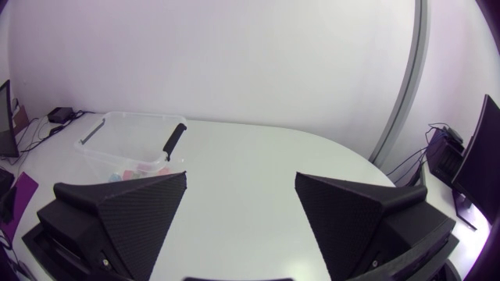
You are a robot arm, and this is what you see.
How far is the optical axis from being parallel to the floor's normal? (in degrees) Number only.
54

